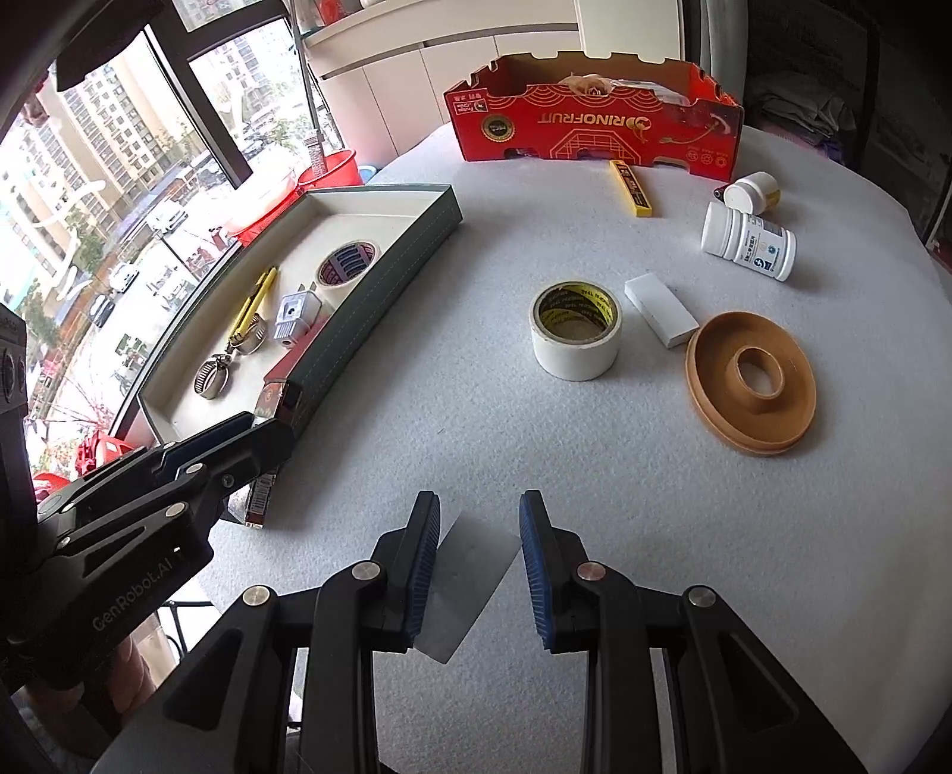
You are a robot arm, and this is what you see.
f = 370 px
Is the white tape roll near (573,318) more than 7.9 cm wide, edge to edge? no
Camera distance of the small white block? 19.2 cm
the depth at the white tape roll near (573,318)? 20.6 cm
